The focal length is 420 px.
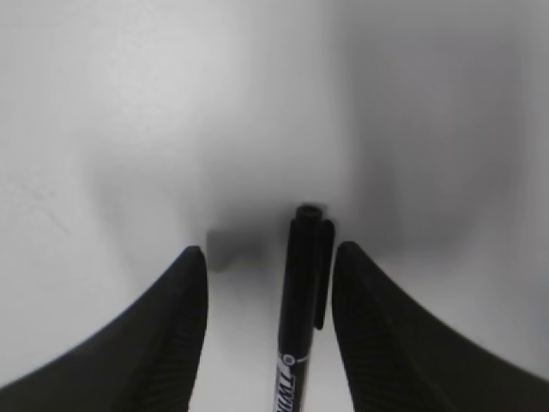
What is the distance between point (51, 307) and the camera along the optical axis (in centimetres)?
13.0

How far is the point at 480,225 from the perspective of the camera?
0.403 ft

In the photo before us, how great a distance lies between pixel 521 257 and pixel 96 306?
12.9 centimetres

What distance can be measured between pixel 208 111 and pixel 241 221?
32 mm

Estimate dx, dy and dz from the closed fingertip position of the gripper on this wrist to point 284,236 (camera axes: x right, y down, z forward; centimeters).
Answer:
(0.4, -1.2, 0.1)

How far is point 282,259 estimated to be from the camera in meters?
0.12

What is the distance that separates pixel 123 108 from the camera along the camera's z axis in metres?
0.11

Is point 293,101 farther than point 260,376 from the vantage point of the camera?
No

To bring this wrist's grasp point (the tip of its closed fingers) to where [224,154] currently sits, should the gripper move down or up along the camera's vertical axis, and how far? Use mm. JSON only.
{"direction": "up", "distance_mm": 35}

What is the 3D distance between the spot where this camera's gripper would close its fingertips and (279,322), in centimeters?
2.1

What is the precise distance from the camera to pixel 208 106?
0.354 ft

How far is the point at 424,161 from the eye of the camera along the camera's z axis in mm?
115

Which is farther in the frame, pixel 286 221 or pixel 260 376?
pixel 260 376

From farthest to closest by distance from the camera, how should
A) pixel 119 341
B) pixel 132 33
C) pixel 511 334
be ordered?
pixel 511 334 > pixel 132 33 > pixel 119 341

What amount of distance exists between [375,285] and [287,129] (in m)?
0.04

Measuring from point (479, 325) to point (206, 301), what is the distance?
88 mm

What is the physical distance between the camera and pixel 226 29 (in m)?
0.10

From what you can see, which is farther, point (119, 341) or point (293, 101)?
point (293, 101)

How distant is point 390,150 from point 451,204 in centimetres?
2.5

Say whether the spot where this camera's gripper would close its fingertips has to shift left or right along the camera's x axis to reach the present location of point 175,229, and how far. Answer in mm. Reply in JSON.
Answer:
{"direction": "left", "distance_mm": 28}

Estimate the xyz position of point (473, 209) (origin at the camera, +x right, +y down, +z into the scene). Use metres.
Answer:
(0.056, 0.005, 0.121)

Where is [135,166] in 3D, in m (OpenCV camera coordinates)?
(-0.038, -0.006, 0.113)

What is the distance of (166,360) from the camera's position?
7.9 centimetres

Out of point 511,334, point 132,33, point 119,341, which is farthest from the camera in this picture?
point 511,334

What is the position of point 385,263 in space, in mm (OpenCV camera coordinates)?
(33, 22, 127)

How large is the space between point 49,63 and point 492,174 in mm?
119

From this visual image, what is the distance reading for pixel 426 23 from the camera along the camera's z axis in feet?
0.33
